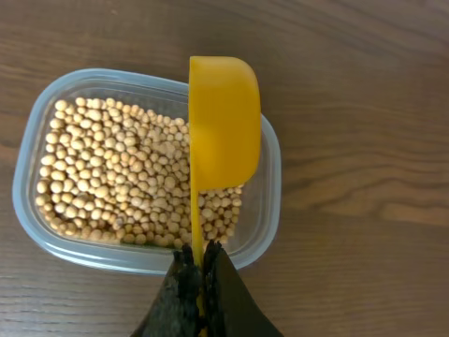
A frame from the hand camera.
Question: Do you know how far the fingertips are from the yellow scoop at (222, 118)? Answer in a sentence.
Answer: The gap from the gripper tips to the yellow scoop at (222, 118) is around 0.058 meters.

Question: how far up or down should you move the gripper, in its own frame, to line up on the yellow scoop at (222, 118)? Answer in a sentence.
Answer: For the arm to point straight at the yellow scoop at (222, 118), its up/down shift in the gripper frame is 0.040 meters up.

